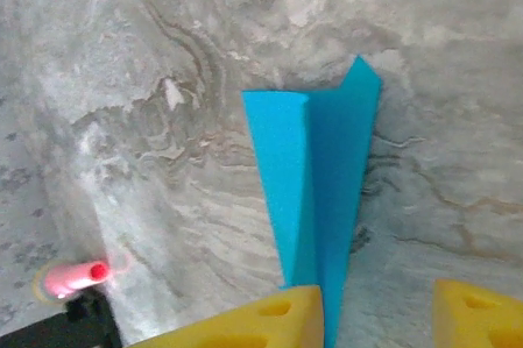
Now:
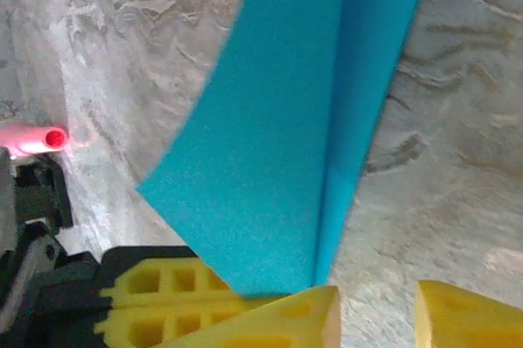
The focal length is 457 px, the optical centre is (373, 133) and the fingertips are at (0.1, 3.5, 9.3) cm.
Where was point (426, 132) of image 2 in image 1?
[370, 223]
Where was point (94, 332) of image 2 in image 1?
out of view
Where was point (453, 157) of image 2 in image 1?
[390, 237]
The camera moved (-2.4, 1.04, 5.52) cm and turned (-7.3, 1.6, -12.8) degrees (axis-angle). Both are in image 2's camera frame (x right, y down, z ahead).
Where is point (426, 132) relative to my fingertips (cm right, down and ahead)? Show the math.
Match in image 1: (370, 223)
Lens distortion: small
With the camera's turn undone = (370, 223) rotated by (7.3, -1.6, 12.8) degrees = (344, 160)
Parallax in x = 344 − 426 = -82 px
Pixels from centre = 344 − 373 = -29 px
Depth = (focal length × move right − pixels from centre × move ahead) ÷ parallax = (457 × (-2.4) − (-29) × 5.52) ÷ (-82) = (-1096.8 − (-160.08)) ÷ (-82) = -936.72 ÷ (-82) = 11.4 cm
Right of the camera = (x − centre x) × depth ÷ focal length = (426 − 373) × 11.4 ÷ 457 = 1.3 cm
Down from the camera = (y − centre y) × depth ÷ focal length = (132 − 133) × 11.4 ÷ 457 = 0.0 cm
Offset = (right, down, depth) − fingertips = (1.3, 0.0, 11.4) − (0.1, 3.5, 9.3) = (1.2, -3.5, 2.1) cm
Is that point where the fingertips would close? no
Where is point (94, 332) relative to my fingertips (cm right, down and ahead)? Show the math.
Match in image 1: out of view, so can't triangulate
Depth ≈ 13.6 cm
Right of the camera = (x − centre x) × depth ÷ focal length = (94 − 373) × 13.6 ÷ 457 = -8.3 cm
Down from the camera = (y − centre y) × depth ÷ focal length = (332 − 133) × 13.6 ÷ 457 = 5.9 cm
Offset = (right, down, depth) − fingertips = (-8.3, 5.9, 13.6) − (0.1, 3.5, 9.3) = (-8.4, 2.4, 4.3) cm
Is that point where the fingertips would close? no
